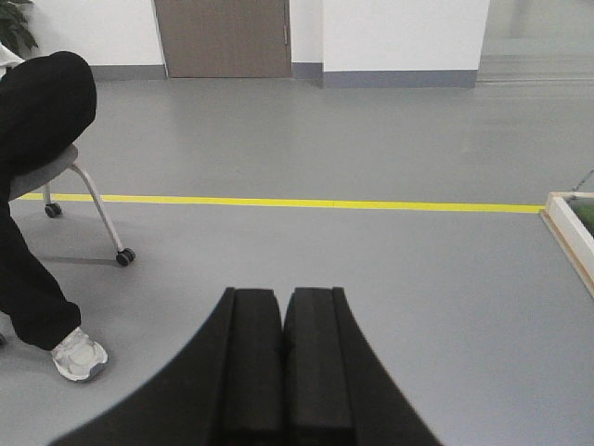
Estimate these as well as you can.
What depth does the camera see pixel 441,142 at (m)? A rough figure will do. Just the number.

2.27

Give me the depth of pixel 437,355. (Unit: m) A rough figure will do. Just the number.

1.18

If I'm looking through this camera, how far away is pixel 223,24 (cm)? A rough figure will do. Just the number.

321

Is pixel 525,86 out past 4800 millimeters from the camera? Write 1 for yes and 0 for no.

0

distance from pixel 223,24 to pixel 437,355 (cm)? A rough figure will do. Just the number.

272

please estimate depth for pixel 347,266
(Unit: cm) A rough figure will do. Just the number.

150

